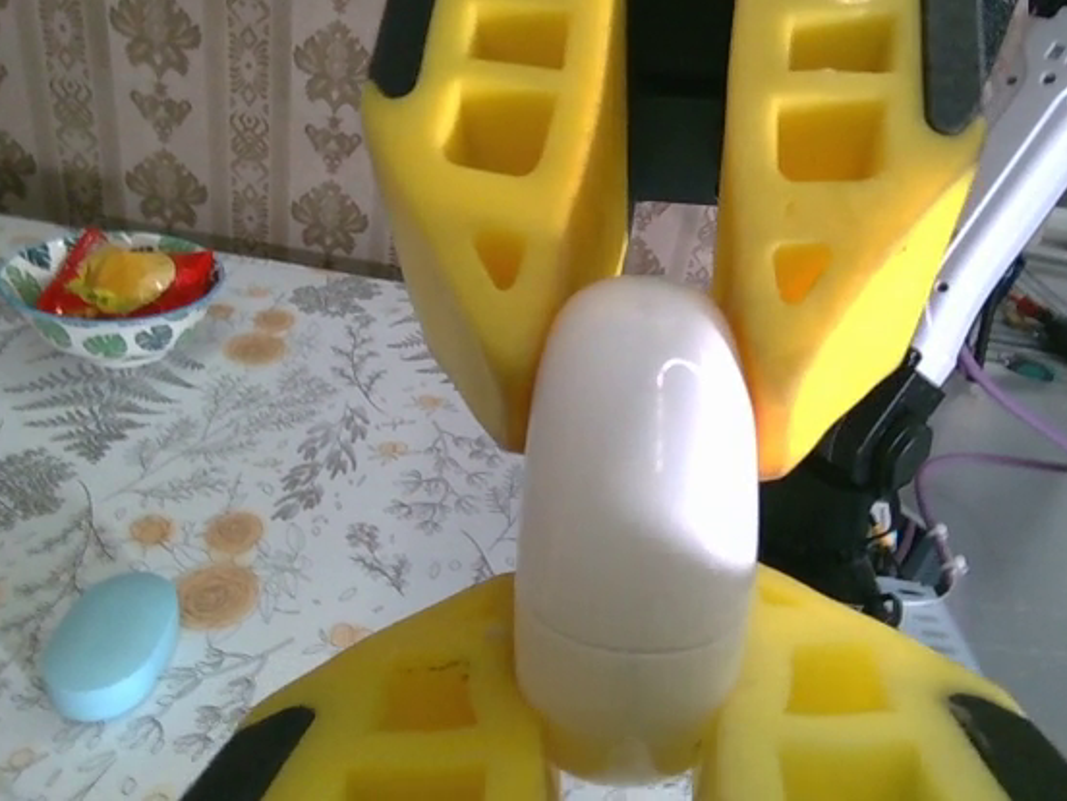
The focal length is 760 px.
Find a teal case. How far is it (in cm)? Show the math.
Location: (111, 643)
Edges: (67, 615), (160, 677)
Apparent size = sqrt((160 - 67)^2 + (677 - 615)^2) = 112 px
Actual size ≈ 4.5 cm
Depth = focal length * actual size / apparent size = 760 * 4.5 / 112 = 30.5 cm
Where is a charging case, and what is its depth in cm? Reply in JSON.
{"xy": [638, 492], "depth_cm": 5.6}
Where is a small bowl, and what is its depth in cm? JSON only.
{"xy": [49, 322], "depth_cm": 42.6}
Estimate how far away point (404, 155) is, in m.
0.076
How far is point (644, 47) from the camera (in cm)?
12.3
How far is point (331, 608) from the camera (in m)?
0.367
